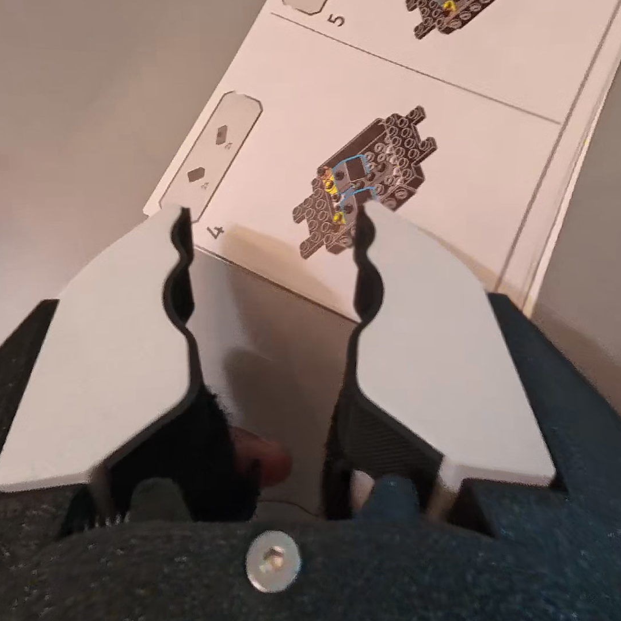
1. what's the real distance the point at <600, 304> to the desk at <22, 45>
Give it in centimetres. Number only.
23.8
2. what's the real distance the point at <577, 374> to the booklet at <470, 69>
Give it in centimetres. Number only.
13.0
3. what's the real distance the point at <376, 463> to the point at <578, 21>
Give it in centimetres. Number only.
18.1
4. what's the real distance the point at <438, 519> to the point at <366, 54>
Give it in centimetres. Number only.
15.7
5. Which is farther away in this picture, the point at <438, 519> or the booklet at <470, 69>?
booklet at <470, 69>
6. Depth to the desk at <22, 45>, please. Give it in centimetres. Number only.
17.1
